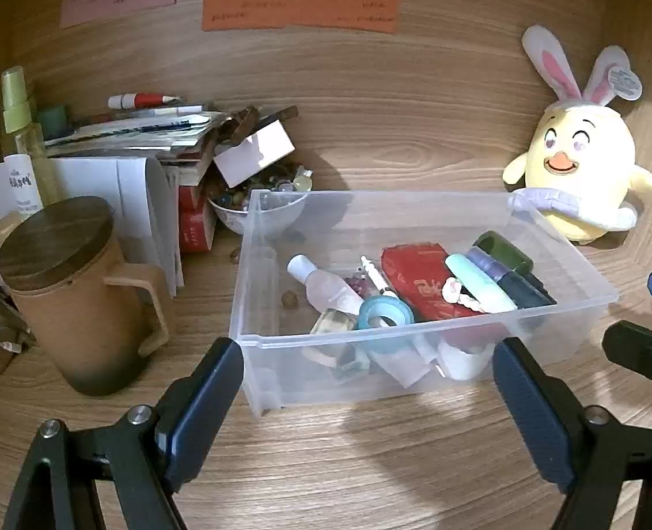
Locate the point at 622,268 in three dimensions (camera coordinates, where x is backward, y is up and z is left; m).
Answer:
(-0.335, -0.010, -0.373)

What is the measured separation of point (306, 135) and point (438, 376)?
295 mm

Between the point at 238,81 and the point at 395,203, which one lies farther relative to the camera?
the point at 238,81

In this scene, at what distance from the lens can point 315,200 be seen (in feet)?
0.980

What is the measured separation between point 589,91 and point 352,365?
0.437 m

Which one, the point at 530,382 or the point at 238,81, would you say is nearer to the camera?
the point at 530,382

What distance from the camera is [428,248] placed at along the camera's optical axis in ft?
1.022

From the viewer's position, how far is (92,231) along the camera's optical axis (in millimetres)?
172

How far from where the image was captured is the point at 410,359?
0.195 metres

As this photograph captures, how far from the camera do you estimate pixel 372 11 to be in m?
0.308

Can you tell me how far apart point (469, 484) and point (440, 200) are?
23.9 cm

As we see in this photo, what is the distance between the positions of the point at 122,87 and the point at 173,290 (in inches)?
9.23

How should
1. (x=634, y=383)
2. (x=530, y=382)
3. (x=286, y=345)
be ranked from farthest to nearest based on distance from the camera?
1. (x=634, y=383)
2. (x=286, y=345)
3. (x=530, y=382)

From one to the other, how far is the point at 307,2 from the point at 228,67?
0.355ft

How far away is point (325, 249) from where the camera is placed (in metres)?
0.331

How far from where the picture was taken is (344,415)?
0.218 metres

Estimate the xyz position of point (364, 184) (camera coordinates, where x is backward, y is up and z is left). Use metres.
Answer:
(-0.435, 0.101, -0.048)

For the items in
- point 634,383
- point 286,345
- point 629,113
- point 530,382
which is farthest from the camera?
point 629,113

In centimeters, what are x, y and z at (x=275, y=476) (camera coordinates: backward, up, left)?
(-18.2, -12.5, 3.3)

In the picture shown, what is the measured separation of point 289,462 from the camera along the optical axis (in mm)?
189

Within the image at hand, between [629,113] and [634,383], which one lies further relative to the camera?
[629,113]

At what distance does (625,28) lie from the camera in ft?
0.871

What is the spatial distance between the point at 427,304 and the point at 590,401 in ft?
0.519
